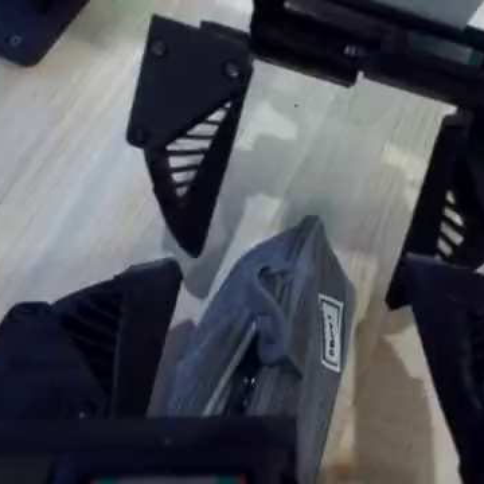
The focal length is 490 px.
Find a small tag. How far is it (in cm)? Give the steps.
Pixel: (330, 304)
Edges: (331, 297), (331, 369)
Size in the image = 369 - 297 = 72 px
Actual size: about 3.4 cm
Distance from the camera = focal length * actual size / size in the image = 490 * 3.4 / 72 = 23.1 cm
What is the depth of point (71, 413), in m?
0.111
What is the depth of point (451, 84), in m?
0.185
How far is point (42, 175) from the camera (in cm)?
31.4
